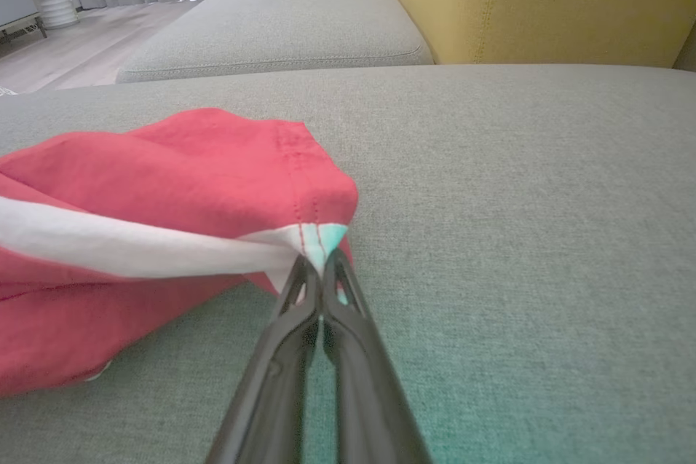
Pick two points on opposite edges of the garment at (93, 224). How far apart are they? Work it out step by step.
Real size ≈ 9.1 cm
Edge pixels: (81, 133), (111, 358)
Size in the image = √((111 - 81)² + (358 - 133)²) = 227 px
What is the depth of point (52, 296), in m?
0.130
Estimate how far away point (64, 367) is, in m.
0.125
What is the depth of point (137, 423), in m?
0.130
